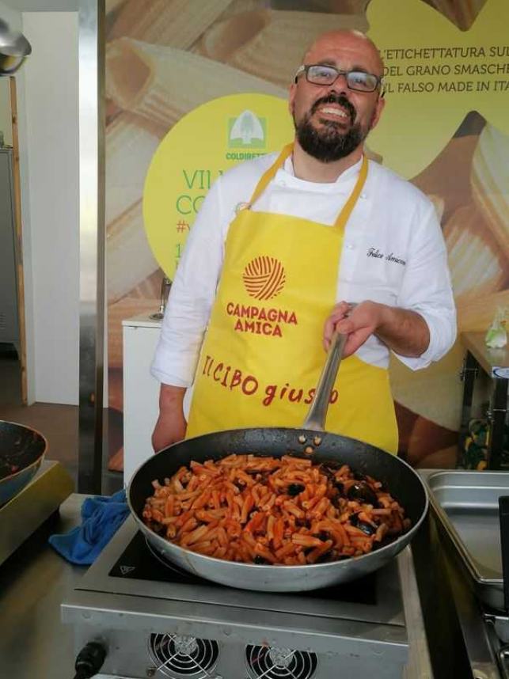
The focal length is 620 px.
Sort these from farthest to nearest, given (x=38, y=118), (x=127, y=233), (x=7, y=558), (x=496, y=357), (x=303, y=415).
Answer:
(x=38, y=118) → (x=127, y=233) → (x=496, y=357) → (x=303, y=415) → (x=7, y=558)

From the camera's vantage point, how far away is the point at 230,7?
2.92 m

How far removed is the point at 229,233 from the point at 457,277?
58.7 inches

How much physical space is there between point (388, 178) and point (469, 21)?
131 centimetres

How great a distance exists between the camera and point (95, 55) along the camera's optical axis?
4.46 ft

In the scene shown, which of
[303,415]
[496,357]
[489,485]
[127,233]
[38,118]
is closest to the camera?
[489,485]

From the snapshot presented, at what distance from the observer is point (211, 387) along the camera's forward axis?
1946 mm

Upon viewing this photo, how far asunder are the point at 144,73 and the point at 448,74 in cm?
145

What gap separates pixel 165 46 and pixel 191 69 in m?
0.17

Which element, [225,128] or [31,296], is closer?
[225,128]

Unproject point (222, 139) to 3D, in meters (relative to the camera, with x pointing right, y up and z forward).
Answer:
(-0.16, 0.98, 3.03)

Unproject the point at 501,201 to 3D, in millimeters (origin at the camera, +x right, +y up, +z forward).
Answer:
(1180, 660, 2939)

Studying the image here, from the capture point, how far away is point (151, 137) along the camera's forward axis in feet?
10.2

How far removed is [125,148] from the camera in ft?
10.3

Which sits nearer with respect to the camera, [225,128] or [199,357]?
[199,357]

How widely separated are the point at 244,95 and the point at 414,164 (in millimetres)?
883

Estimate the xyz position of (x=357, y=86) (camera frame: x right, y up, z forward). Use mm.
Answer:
(318, 782, 1902)

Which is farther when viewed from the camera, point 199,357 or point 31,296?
point 31,296

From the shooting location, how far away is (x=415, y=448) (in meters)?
3.21

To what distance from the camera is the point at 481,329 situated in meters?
3.08

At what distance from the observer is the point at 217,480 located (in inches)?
40.1

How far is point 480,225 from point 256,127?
118 cm

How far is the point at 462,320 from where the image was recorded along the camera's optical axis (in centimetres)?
308
